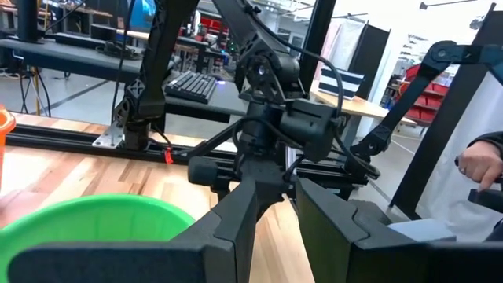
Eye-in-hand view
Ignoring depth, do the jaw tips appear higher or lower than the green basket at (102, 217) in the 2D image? Higher
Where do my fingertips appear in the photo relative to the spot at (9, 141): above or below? Below
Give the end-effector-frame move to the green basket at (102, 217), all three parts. 0.163 meters to the left, then 0.101 meters down, then 0.117 meters forward
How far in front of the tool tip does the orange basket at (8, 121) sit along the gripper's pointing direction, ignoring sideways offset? About 0.240 meters
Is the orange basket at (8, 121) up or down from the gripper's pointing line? Down
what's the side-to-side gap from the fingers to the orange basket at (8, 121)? 0.350 meters to the left
